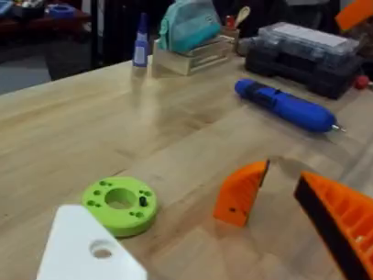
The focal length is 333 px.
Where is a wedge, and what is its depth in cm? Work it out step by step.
Pixel: (240, 192)
Edges: (223, 181), (256, 195)
Apparent size = sqrt((256 - 223)**2 + (195 - 181)**2) = 36 px
Physical size ~ 3.9 cm
Depth = focal length * physical size / apparent size = 333 * 3.9 / 36 = 36.1 cm
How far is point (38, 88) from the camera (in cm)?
65.8
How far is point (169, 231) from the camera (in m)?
0.39
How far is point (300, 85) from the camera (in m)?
0.78
